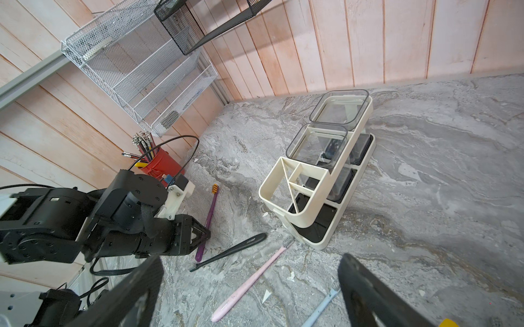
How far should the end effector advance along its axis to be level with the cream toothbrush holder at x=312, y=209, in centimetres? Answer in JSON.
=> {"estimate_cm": 12.3}
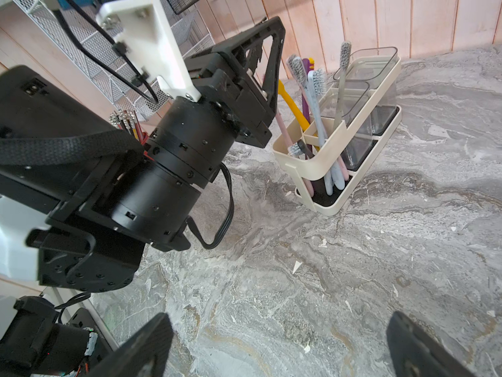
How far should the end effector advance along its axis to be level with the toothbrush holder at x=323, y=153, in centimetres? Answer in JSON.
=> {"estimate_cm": 21.0}
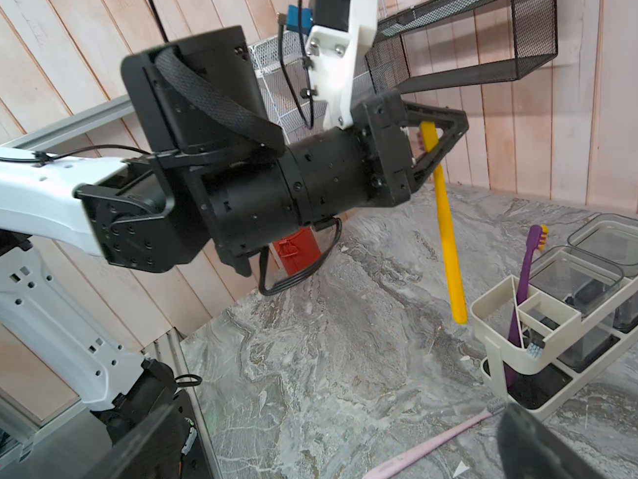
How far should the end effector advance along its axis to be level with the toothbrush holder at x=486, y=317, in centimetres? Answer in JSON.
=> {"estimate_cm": 24.0}
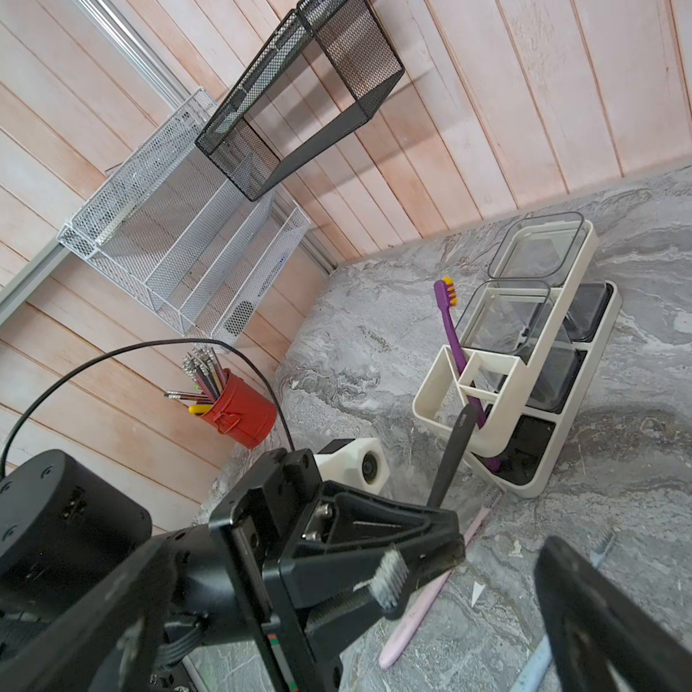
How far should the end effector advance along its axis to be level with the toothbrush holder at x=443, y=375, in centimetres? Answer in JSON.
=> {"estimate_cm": 26.0}
